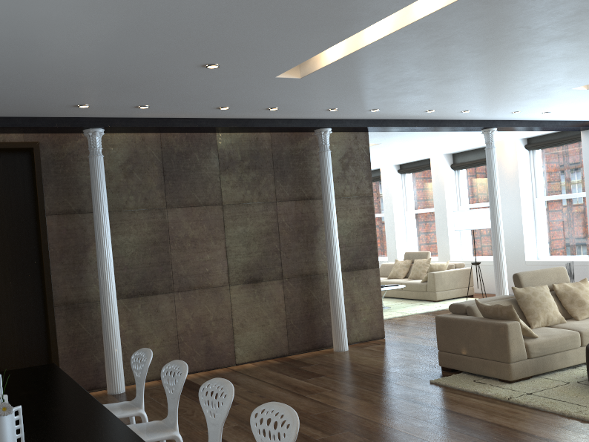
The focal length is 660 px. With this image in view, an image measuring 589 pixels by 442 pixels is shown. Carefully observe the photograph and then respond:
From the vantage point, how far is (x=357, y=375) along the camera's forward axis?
7.06 meters

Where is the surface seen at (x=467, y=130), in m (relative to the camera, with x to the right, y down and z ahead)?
(2.58, -1.35, 9.93)

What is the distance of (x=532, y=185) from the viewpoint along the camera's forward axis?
41.7 feet

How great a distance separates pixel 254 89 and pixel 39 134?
8.34 feet

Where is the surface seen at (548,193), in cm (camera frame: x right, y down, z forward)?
(475, -52, 1246)

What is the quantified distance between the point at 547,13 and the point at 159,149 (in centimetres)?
459

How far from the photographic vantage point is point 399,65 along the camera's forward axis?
591cm

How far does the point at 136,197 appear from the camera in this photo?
7.61m

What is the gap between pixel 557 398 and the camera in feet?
18.2

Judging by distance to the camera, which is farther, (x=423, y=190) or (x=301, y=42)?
(x=423, y=190)

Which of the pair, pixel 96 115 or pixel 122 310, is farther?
pixel 122 310

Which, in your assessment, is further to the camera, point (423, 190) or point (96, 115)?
point (423, 190)

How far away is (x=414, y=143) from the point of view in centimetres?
1194

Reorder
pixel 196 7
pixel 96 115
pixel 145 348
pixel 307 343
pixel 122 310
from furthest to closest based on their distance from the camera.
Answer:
pixel 307 343, pixel 122 310, pixel 96 115, pixel 145 348, pixel 196 7

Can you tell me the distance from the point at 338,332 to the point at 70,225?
359cm

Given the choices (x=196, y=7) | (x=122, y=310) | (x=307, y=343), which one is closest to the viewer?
(x=196, y=7)

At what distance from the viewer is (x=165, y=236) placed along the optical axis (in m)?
7.75

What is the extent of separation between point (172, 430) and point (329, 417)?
1.91m

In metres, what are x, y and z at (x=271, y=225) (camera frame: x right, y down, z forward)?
(-0.30, 0.05, 8.44)

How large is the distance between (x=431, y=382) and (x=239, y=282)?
109 inches

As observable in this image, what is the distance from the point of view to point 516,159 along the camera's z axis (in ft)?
41.3

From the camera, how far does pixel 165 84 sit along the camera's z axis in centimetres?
582

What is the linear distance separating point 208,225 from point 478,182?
779 centimetres
